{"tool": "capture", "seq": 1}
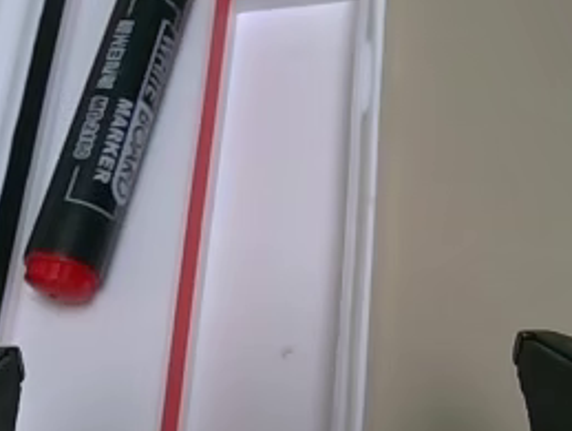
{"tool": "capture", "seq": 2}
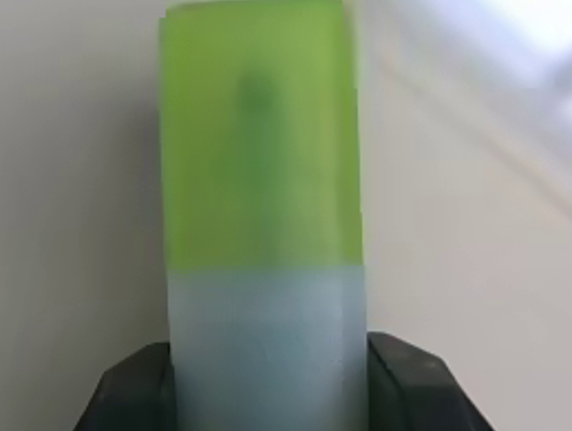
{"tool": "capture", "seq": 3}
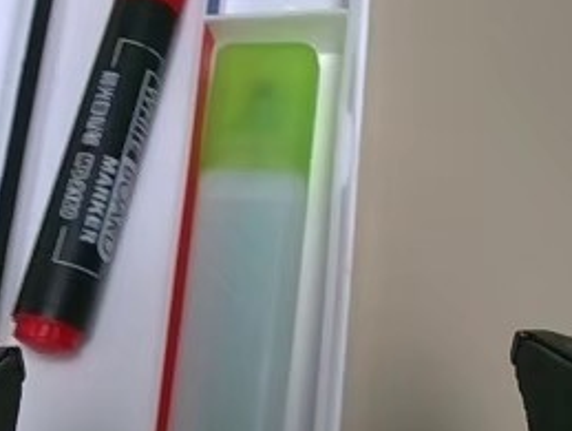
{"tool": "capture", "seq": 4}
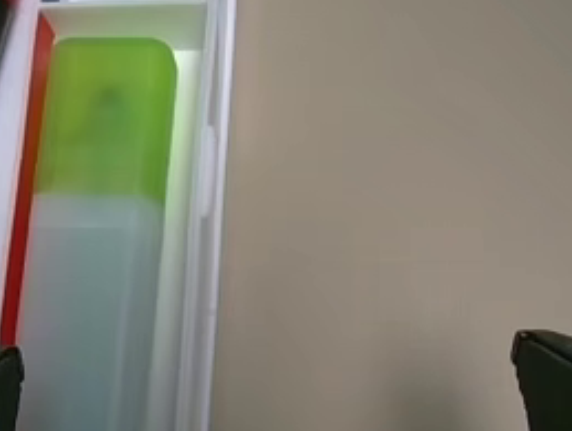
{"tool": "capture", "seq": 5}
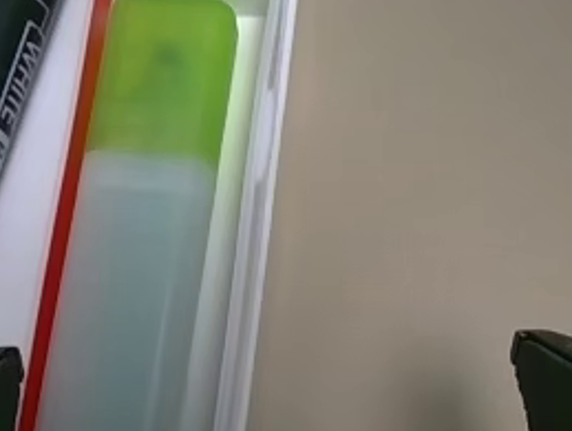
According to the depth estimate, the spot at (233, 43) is 181 mm from the camera.
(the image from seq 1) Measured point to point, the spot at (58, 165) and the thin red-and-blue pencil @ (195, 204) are 34 mm apart.
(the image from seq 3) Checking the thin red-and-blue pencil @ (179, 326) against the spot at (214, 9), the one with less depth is the thin red-and-blue pencil @ (179, 326).
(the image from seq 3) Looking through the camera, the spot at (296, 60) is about 220 mm away.
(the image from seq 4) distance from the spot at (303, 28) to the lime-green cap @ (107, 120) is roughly 51 mm
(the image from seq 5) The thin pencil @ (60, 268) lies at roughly 162 mm from the camera.
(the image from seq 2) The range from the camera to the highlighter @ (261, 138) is 110 mm.
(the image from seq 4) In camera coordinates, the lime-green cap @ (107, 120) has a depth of 174 mm.
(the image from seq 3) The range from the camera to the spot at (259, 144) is 210 mm.
